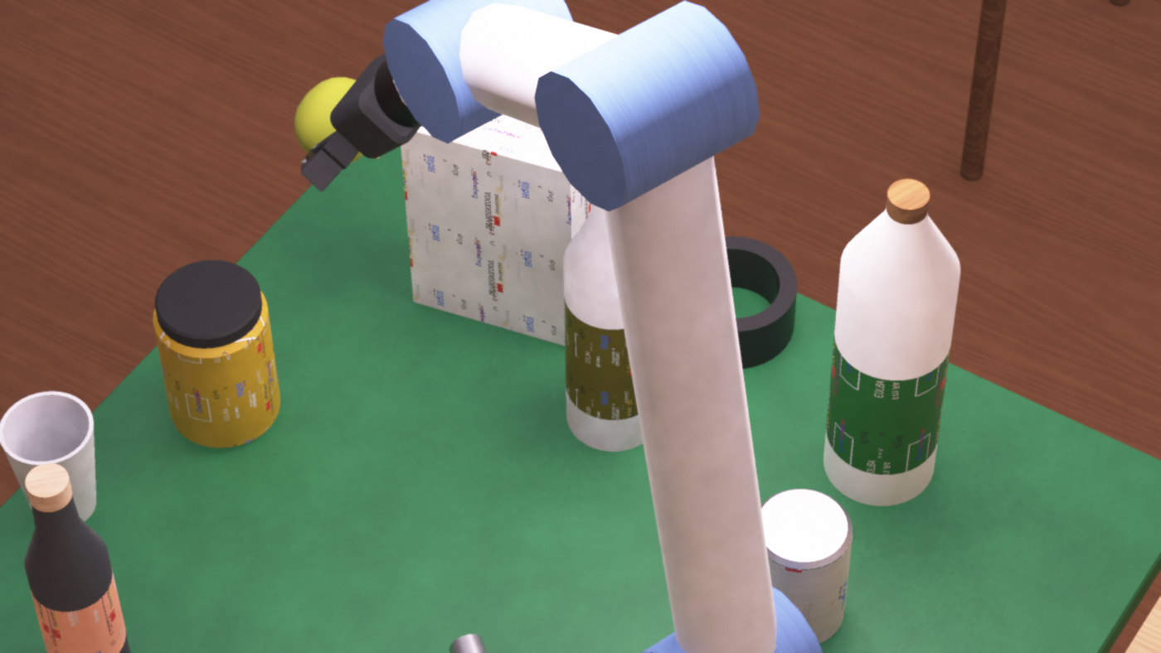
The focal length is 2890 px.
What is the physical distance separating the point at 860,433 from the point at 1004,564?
0.154 m

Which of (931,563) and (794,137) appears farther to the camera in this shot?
(794,137)

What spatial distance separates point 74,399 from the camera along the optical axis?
2.228m

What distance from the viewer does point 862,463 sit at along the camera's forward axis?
223.9 cm

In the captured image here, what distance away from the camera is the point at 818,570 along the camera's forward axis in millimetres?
2107

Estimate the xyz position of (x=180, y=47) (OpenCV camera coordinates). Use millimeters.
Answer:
(-513, -358, 3703)

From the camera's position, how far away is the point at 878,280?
2093 millimetres

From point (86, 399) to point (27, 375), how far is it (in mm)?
80

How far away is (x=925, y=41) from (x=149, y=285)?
3.409ft

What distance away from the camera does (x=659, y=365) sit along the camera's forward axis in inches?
70.79

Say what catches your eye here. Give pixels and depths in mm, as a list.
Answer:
- box (491, 226): 2306 mm
- bottle (891, 352): 2132 mm

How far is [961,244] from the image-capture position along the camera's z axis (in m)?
3.468

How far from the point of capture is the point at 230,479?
2297mm

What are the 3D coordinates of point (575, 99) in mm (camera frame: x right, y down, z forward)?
(-3, -131, 1672)

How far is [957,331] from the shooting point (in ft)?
11.081

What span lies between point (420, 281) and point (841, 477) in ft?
1.284

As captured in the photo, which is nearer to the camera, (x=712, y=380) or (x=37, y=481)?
(x=712, y=380)

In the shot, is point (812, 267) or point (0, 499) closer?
point (0, 499)
